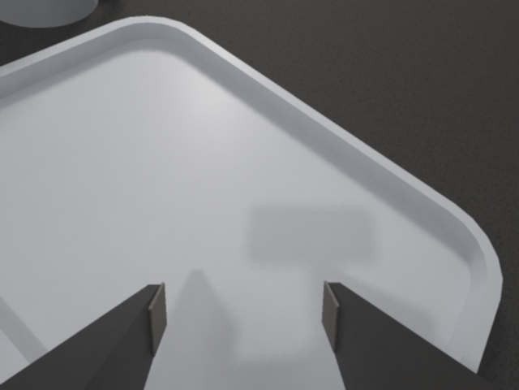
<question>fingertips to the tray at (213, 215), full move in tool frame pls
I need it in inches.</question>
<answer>Left by 0.6 inches, up by 0.5 inches, forward by 2.3 inches</answer>
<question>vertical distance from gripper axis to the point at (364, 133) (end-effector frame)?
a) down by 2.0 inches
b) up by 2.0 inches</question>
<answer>b) up by 2.0 inches</answer>
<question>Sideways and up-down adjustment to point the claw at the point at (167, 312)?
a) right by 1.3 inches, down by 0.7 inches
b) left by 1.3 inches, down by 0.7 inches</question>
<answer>b) left by 1.3 inches, down by 0.7 inches</answer>
